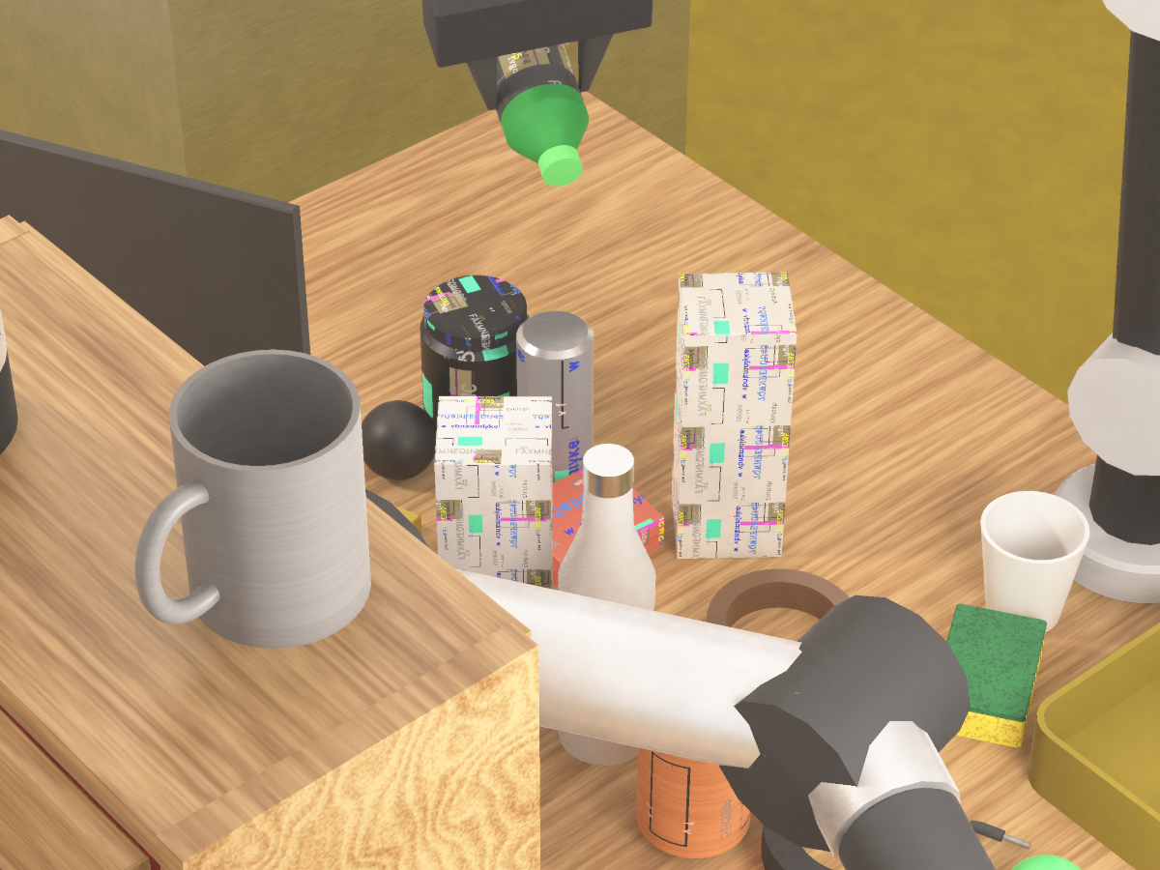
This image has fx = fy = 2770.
Comparing pixel (349, 539) with the bottle at (542, 110), the object at greater depth is the bottle at (542, 110).
The depth of pixel (690, 415) is 1.83m.
Going straight from the cup at (1031, 553) to the sponge at (997, 670) covers 0.12m.
The distance between the lens and pixel (1099, 265) is 3.21m.
